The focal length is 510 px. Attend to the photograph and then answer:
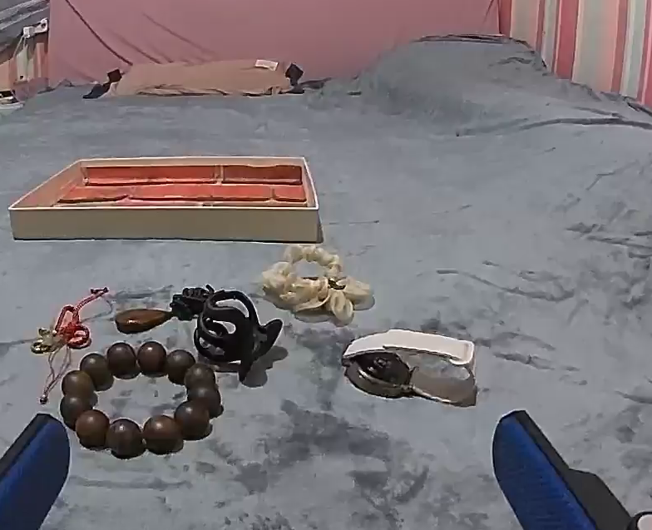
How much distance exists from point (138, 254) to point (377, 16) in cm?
191.6

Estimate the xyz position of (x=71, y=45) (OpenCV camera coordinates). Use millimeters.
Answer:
(-1078, -962, 1880)

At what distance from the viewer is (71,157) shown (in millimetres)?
836

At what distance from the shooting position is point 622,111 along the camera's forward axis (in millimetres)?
1094

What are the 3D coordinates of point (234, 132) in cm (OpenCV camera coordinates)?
(-18.8, -27.9, 104.7)

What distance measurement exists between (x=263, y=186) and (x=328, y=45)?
155.3 cm

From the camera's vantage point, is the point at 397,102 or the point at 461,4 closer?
the point at 397,102

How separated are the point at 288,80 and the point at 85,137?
109.3cm

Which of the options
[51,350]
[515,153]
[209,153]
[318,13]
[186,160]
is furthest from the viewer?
[318,13]

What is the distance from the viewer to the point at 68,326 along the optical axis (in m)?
0.321

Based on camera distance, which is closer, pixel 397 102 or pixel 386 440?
pixel 386 440

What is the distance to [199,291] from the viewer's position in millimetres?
368

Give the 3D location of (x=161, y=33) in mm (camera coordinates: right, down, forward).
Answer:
(-669, -977, 1926)

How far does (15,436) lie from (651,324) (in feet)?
1.615

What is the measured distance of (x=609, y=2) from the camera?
53.12 inches

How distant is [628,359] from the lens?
0.348 m

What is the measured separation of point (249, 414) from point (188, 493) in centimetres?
7.1

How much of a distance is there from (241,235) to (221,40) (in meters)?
1.751

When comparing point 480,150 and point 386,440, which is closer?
point 386,440

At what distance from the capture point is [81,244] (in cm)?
47.4

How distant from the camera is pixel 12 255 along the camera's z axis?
441 mm

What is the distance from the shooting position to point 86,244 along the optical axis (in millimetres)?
474

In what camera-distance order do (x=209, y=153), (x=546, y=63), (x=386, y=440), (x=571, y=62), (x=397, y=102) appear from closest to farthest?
(x=386, y=440), (x=209, y=153), (x=397, y=102), (x=571, y=62), (x=546, y=63)
